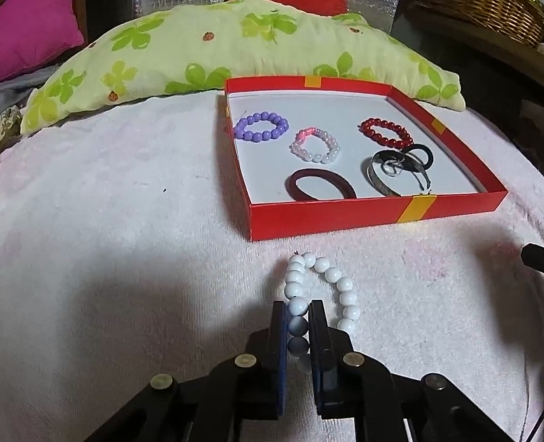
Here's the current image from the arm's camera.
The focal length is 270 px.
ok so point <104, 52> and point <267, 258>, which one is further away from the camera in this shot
point <104, 52>

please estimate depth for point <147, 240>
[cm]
17.4

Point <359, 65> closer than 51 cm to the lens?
Yes.

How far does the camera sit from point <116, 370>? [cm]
11.3

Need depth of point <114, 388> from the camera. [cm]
10.5

